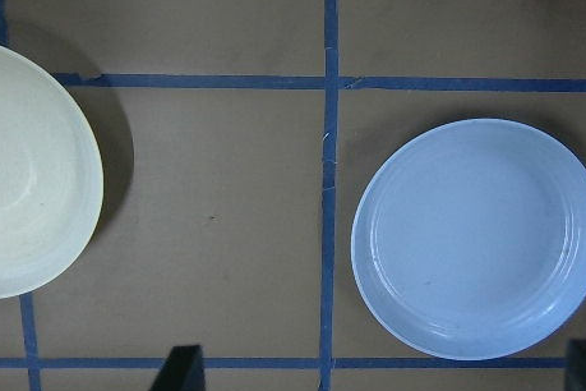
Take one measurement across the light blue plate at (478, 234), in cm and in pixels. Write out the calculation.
Real span ~ 20.1 cm
Edges: (478, 119), (478, 359)
Span in the image = 359 - 119 = 240 px
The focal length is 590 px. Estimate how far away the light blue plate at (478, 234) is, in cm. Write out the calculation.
Distance from the camera = focal length * real span / span in the image = 590 * 20.1 / 240 = 49.4 cm
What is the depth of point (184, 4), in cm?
44.2
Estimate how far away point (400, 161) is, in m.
0.460
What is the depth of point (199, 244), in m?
0.482
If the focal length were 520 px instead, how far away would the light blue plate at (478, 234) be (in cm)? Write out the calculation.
Distance from the camera = focal length * real span / span in the image = 520 * 20.1 / 240 = 43.5 cm
